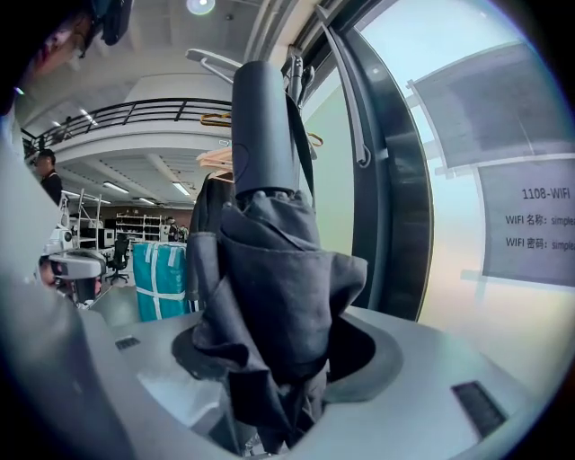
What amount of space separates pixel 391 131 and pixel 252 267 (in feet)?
1.581

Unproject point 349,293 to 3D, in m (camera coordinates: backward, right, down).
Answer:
(-0.077, 0.039, 0.038)

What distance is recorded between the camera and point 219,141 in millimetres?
1825

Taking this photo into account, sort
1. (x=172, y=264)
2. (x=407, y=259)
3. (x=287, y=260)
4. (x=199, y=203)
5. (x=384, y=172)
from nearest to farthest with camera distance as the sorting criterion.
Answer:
1. (x=287, y=260)
2. (x=407, y=259)
3. (x=384, y=172)
4. (x=199, y=203)
5. (x=172, y=264)

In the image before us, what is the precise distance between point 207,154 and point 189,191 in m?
4.379

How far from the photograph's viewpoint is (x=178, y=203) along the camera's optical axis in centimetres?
429.5

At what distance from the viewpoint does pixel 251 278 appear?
6.8 cm

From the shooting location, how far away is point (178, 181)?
3041 millimetres

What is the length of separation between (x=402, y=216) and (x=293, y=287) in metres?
0.342

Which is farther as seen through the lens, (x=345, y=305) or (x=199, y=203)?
(x=199, y=203)

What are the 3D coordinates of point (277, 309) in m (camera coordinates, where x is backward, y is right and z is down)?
(-0.067, -0.006, 0.041)

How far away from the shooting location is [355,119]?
0.312m

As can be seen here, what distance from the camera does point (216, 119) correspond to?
31.6cm

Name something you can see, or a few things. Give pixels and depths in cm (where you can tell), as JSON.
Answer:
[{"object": "handle", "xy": [262, 126]}, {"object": "rack pole", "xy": [355, 108]}, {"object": "folded black umbrella", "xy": [269, 296], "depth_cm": 6.6}]

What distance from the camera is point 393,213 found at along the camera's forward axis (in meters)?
0.286

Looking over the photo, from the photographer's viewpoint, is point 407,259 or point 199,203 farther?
point 199,203

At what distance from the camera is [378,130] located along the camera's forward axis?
0.295 meters

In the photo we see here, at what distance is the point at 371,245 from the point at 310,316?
11.21 inches
